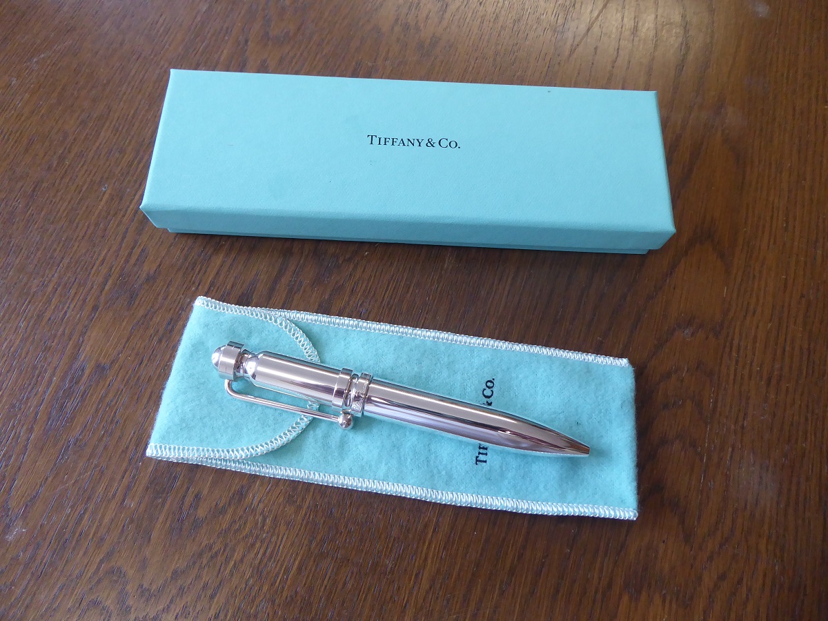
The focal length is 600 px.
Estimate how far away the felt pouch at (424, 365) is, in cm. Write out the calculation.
Edges: (166, 380), (636, 449)
Actual size parallel to the image plane ≈ 16.1 cm
Size in pixels = √((636 - 166)² + (449 - 380)²) = 475 px
Depth = focal length × actual size / size in pixels = 600 × 16.1 / 475 = 20.3 cm
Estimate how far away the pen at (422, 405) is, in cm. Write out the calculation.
Edges: (212, 359), (589, 453)
Actual size parallel to the image plane ≈ 12.6 cm
Size in pixels = √((589 - 212)² + (453 - 359)²) = 389 px
Depth = focal length × actual size / size in pixels = 600 × 12.6 / 389 = 19.4 cm
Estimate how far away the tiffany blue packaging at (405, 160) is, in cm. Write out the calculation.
Edges: (152, 150), (667, 174)
Actual size parallel to the image plane ≈ 19.5 cm
Size in pixels = √((667 - 152)² + (174 - 150)²) = 516 px
Depth = focal length × actual size / size in pixels = 600 × 19.5 / 516 = 22.7 cm
